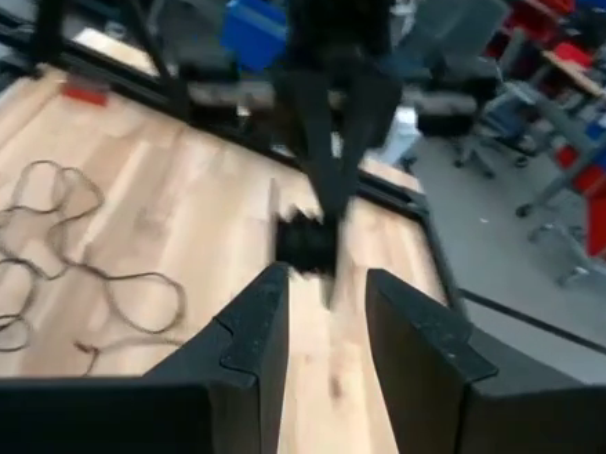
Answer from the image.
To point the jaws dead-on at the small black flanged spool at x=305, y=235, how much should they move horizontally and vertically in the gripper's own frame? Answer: Left: 0.2 centimeters, down: 3.7 centimeters.
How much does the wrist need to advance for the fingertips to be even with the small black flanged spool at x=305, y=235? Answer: Roughly 11.3 centimeters.
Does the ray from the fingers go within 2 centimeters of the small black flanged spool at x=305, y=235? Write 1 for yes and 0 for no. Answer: 0
